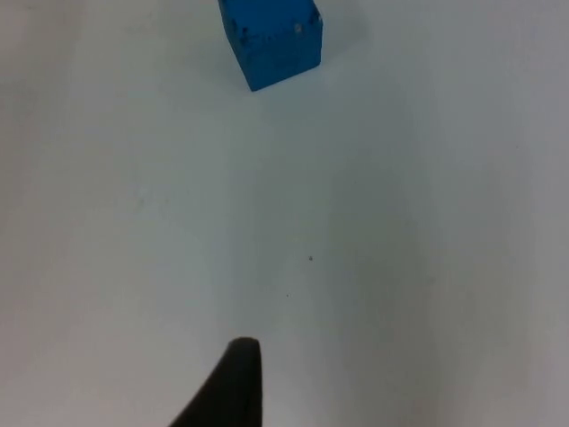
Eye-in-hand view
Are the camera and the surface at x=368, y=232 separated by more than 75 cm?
Nope.
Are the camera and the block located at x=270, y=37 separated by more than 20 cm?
Yep.
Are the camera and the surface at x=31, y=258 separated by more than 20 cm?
Yep.
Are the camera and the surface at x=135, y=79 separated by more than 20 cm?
Yep.
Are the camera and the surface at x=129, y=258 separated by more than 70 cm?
Nope.
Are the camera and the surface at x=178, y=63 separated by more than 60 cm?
Nope.
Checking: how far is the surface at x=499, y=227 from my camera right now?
Approx. 33.6 cm.
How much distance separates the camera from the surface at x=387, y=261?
Approx. 33.2 cm.
